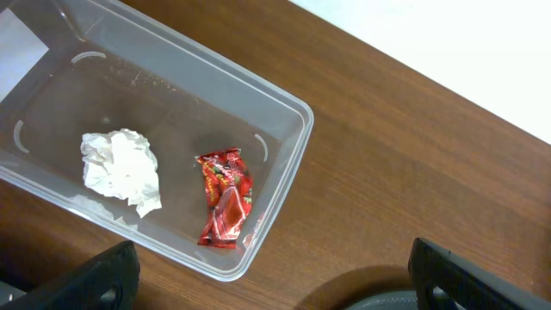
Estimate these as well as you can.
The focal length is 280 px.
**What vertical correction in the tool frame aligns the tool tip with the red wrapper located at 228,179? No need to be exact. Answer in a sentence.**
It's 9 centimetres down.

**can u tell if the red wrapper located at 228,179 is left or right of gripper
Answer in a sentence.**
For the red wrapper located at 228,179, it's left.

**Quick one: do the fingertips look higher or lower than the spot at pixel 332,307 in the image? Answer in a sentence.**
The fingertips are higher in the image.

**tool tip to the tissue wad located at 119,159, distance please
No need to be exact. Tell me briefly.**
25 centimetres from the fingertips.

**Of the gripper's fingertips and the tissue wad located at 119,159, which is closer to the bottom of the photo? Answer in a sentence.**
The gripper's fingertips are nearer the bottom of the photo than the tissue wad located at 119,159.

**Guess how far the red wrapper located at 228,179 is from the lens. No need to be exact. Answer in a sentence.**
It's about 32 centimetres away.

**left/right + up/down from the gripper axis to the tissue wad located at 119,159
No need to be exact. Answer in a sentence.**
Move the gripper 16 centimetres left and 6 centimetres down.

